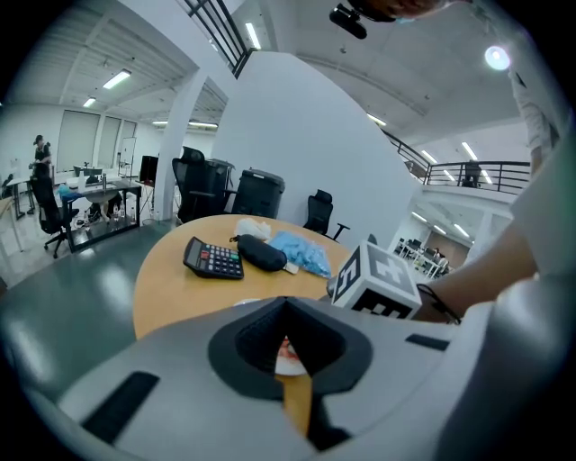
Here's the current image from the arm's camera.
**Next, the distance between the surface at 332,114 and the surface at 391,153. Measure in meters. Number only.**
1.28

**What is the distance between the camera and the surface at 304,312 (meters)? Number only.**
0.08

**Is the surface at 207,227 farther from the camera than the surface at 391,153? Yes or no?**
no

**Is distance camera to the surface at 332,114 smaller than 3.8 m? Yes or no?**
yes

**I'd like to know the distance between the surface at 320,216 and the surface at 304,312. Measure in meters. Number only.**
2.16

